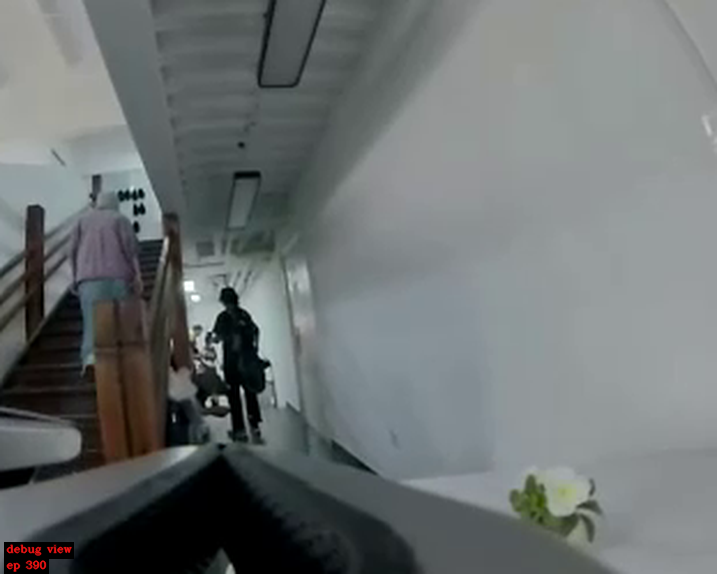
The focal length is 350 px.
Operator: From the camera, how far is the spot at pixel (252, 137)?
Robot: about 7.9 ft
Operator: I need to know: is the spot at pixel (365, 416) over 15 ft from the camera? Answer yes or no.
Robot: no
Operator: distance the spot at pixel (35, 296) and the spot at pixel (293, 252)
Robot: about 8.7 ft
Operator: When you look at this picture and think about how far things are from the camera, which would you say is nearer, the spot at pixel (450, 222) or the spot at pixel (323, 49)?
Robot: the spot at pixel (450, 222)
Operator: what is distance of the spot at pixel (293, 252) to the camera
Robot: about 12.3 ft
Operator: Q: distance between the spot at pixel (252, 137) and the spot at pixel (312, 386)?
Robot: about 8.2 ft
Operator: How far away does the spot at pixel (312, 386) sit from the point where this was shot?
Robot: about 11.8 ft
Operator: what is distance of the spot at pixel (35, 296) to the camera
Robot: about 7.0 ft
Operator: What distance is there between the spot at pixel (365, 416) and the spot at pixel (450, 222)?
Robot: about 5.0 ft
